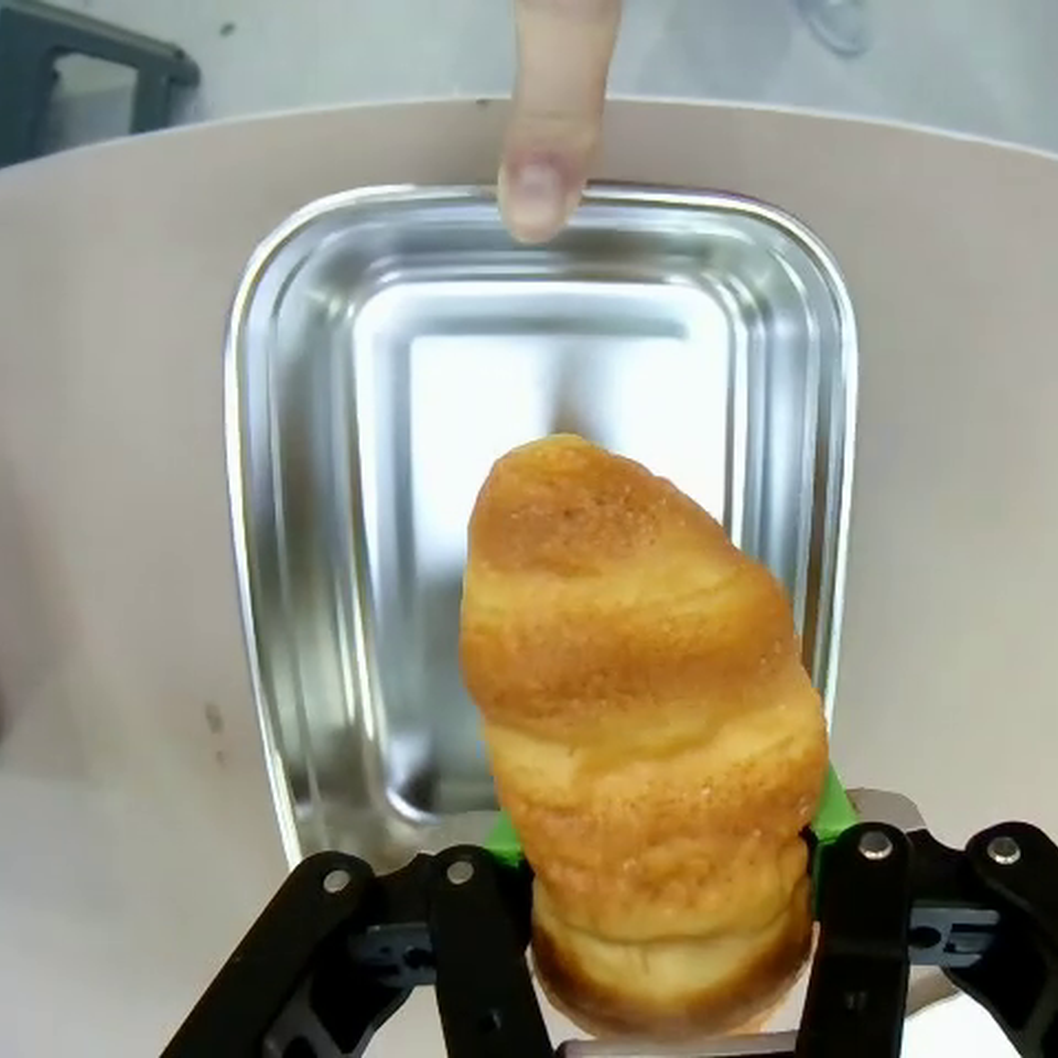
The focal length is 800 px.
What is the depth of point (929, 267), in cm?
20.3
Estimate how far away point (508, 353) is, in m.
0.199
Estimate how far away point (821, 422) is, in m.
0.162
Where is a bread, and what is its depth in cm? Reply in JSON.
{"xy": [640, 684], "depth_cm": 10.0}
